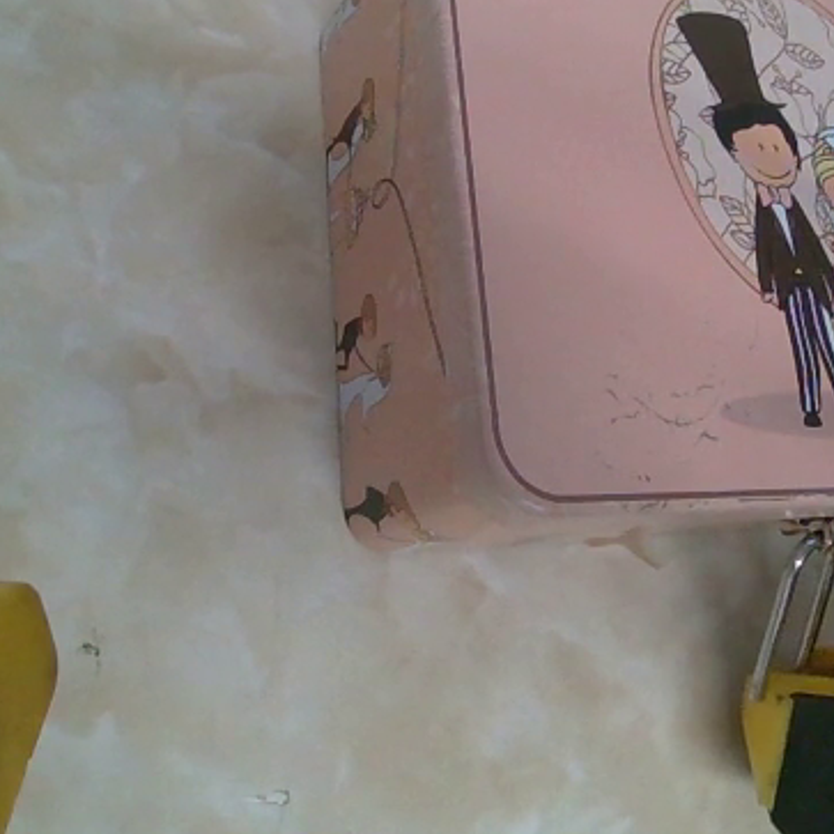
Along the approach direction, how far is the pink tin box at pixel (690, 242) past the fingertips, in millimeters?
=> 141
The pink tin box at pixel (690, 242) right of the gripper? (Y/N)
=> Y
